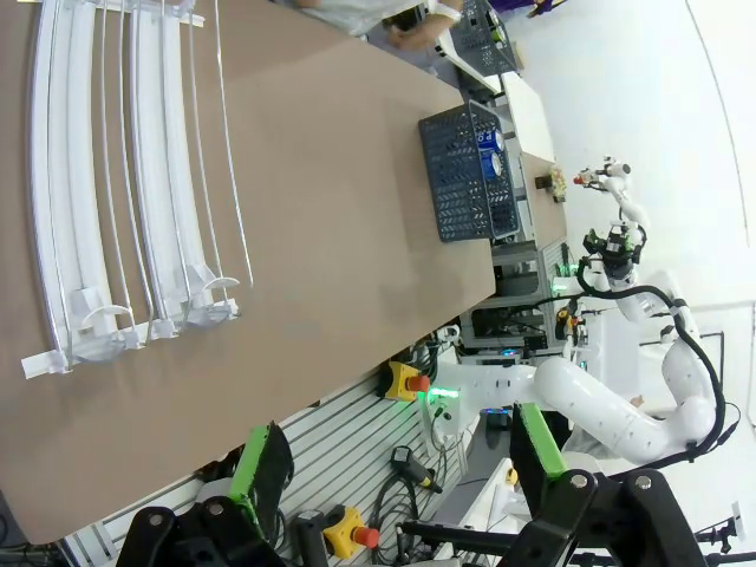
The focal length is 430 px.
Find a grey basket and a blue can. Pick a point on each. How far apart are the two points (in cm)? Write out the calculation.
Grey basket: pixel (476, 207), depth ≈ 85.8 cm
Blue can: pixel (491, 138), depth ≈ 94.3 cm
Difference in the image plane ≈ 19.6 cm
Depth difference = 94.3 - 85.8 = 8.5 cm
Straight-line distance = √(difference in the image plane² + depth difference²) = √(19.6² + 8.5²) = 21.4 cm
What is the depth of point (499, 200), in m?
1.032
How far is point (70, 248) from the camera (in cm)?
31.0
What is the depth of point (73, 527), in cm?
27.8
